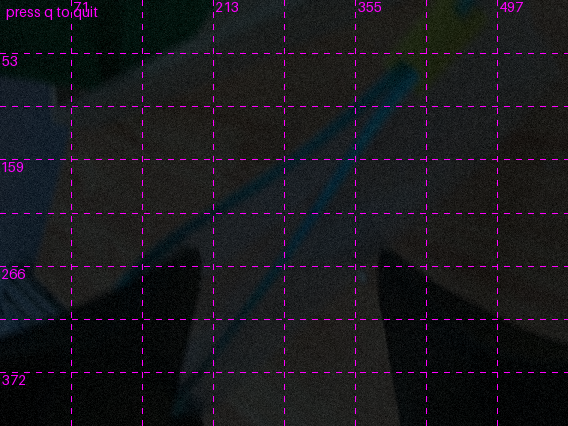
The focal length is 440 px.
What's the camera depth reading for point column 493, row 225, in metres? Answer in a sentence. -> Point column 493, row 225 appears at a camera distance of 0.297 m.
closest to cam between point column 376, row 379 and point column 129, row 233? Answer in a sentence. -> Measured from the camera, the closer of point column 376, row 379 and point column 129, row 233 is point column 376, row 379.
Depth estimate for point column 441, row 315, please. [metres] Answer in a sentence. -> From the viewpoint of this photo, point column 441, row 315 is 0.088 m away.
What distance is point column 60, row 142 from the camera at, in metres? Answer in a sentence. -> The scene depth at point column 60, row 142 is 0.674 m.
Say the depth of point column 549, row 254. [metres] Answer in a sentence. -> The distance from the camera to point column 549, row 254 is 0.277 m.
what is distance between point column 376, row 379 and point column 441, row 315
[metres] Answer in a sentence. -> The real-world distance between point column 376, row 379 and point column 441, row 315 is approximately 0.280 m.
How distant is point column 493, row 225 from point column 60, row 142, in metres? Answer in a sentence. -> The distance separating point column 60, row 142 and point column 493, row 225 is roughly 0.626 m.
